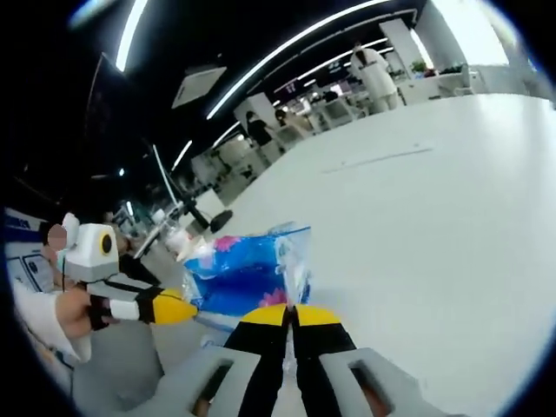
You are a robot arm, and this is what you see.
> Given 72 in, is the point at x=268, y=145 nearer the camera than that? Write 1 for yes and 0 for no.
0
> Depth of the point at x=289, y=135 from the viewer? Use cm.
264.7
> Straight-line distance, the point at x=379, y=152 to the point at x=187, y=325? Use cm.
56.9
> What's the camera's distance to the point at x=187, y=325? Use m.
0.262
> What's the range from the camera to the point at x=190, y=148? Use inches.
185.7
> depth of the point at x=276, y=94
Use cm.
311.0
